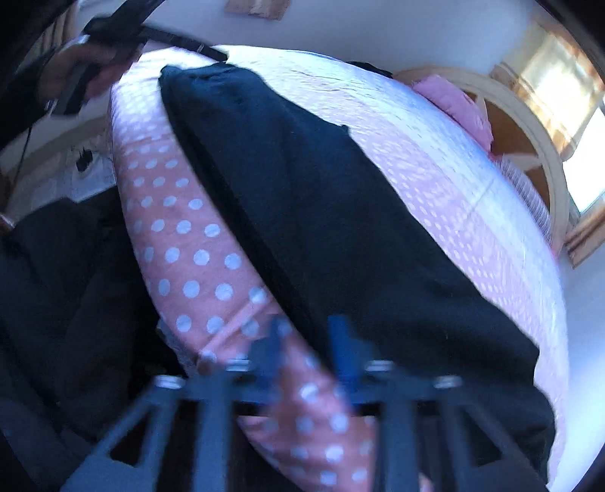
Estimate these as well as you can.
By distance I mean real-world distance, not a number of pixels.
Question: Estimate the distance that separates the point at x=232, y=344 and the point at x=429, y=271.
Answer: Roughly 16.5 centimeters

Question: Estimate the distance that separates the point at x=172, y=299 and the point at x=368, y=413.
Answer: Roughly 10.5 centimeters

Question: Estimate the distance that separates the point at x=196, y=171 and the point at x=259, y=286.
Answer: Roughly 10.1 centimeters

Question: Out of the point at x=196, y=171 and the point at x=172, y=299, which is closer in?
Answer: The point at x=172, y=299

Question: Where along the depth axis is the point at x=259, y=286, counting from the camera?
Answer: Roughly 12.2 centimeters

